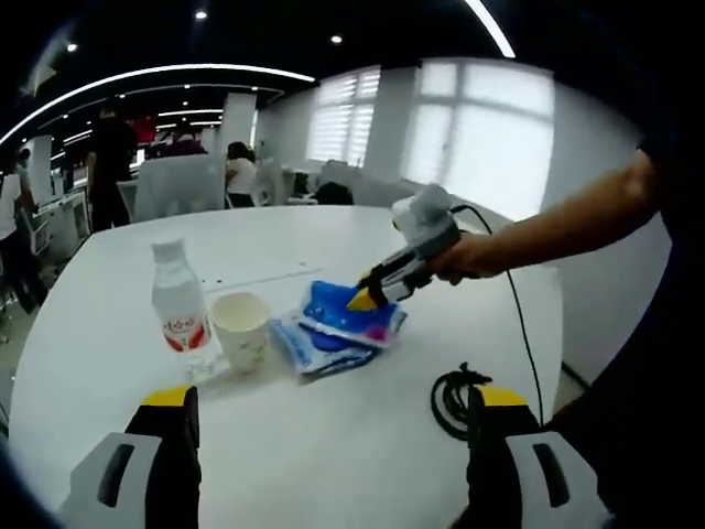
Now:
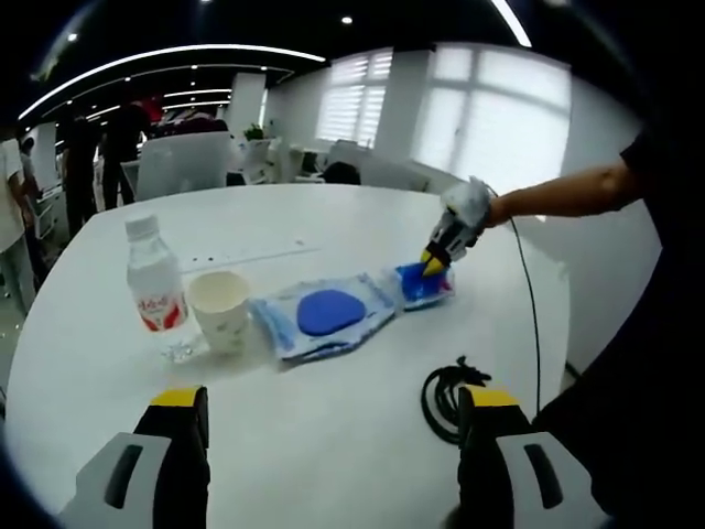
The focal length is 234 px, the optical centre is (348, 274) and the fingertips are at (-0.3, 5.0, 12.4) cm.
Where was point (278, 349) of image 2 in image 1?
[297, 365]
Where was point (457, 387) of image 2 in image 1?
[465, 388]
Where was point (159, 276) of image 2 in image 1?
[183, 296]
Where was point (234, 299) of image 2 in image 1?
[257, 318]
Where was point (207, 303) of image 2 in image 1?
[233, 323]
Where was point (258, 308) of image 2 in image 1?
[274, 326]
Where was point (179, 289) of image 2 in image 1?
[203, 309]
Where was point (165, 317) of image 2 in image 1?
[191, 338]
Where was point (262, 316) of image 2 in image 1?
[279, 334]
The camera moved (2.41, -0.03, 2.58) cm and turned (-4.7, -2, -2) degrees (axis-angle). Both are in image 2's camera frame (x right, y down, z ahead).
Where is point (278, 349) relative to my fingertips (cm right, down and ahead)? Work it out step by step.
Match in image 1: (297, 365)
Lens distortion: small
Corrected for the turn = (297, 365) rotated by (4.7, 2, 2) degrees = (304, 341)
Shift in x = 304 - 278 = 26 px
Pixels from centre = 304 - 348 = -44 px
Depth = (focal length · move right - pixels from centre · move ahead) / shift = (234 · 2.41 - (-44) · 2.58) / 26 = (563.94 - (-113.52)) / 26 = 677.46 / 26 = 26.1 cm
Right of the camera ≈ -8.5 cm
Down from the camera ≈ 9.0 cm
From the fingertips = (right, down, depth) - fingertips = (-8.5, 9.0, 26.1) - (-0.3, 5.0, 12.4) = (-8.2, 4.0, 13.7) cm
Would the fingertips close on that exact spot? no
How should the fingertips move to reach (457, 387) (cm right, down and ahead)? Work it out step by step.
Match in image 1: (465, 388)
Lens distortion: too large to triangulate
Estimated depth ≈ 25.1 cm
Right of the camera ≈ 14.0 cm
Down from the camera ≈ 14.5 cm
From the fingertips = (right, down, depth) - fingertips = (14.0, 14.5, 25.1) - (-0.3, 5.0, 12.4) = (14.3, 9.5, 12.7) cm
Would the fingertips close on that exact spot? no
